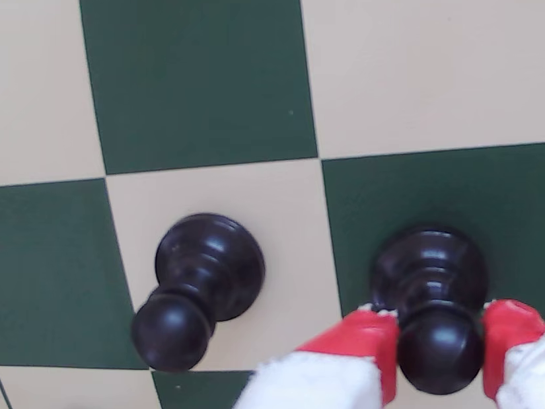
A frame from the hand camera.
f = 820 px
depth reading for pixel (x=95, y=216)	14 centimeters
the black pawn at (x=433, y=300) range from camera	11 centimeters
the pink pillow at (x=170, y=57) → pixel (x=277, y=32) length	Not visible
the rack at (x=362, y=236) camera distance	Not in this picture
